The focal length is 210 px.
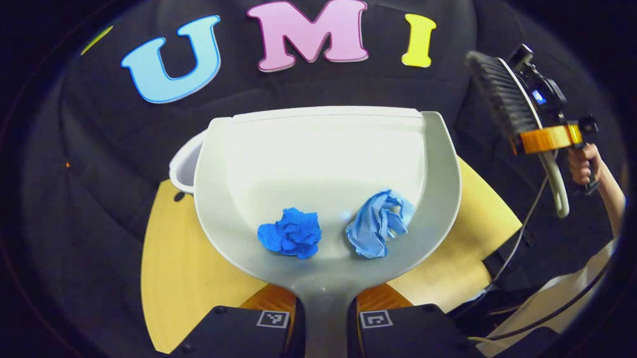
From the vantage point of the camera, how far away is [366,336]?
0.053m

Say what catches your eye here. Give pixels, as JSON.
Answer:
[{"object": "broom", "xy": [504, 100]}, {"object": "grey dustpan", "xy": [325, 160]}, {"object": "white bin", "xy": [182, 166]}]

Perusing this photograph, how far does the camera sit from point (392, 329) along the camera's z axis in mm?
54

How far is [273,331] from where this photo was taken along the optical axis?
0.188 feet

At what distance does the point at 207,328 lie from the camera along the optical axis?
0.173ft

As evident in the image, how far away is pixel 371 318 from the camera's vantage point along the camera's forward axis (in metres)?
0.063
